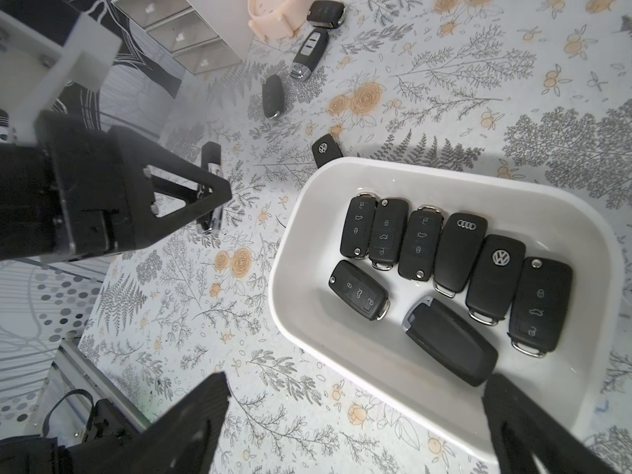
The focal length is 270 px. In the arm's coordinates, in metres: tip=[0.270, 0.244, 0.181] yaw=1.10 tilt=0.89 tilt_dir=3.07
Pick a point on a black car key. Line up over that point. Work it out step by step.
Black car key: at (542, 298)
Where the gripper would land: (433, 359)
Gap right in the picture ~ 0.084 m
Gap up in the picture ~ 0.043 m
Picture right, in the arm's axes = (cos(yaw), sin(yaw)) = (cos(1.10), sin(1.10)) = (0.454, 0.891)
Picture up, in the arm's axes = (-sin(yaw), cos(yaw)) = (-0.891, 0.454)
Move = gap right * picture right + gap up * picture up = 0.084 * (0.454, 0.891) + 0.043 * (-0.891, 0.454) = (0.000, 0.094) m
Target = tip + move = (0.270, 0.244) + (0.000, 0.094) = (0.270, 0.338) m
Length of the move = sqrt(0.000**2 + 0.094**2) = 0.094 m
Lined up already (within 0.02 m)? 0.094 >= 0.02, so no
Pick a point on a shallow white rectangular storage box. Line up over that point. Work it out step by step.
Shallow white rectangular storage box: at (534, 213)
Where the gripper would land: (433, 359)
Gap right in the picture ~ 0.087 m
Gap up in the picture ~ 0.099 m
Picture right, in the arm's axes = (cos(yaw), sin(yaw)) = (cos(1.10), sin(1.10)) = (0.454, 0.891)
Picture up, in the arm's axes = (-sin(yaw), cos(yaw)) = (-0.891, 0.454)
Move = gap right * picture right + gap up * picture up = 0.087 * (0.454, 0.891) + 0.099 * (-0.891, 0.454) = (-0.049, 0.122) m
Target = tip + move = (0.270, 0.244) + (-0.049, 0.122) = (0.221, 0.366) m
Length of the move = sqrt((-0.049)**2 + 0.122**2) = 0.131 m
Lined up already (within 0.02 m)? 0.131 >= 0.02, so no
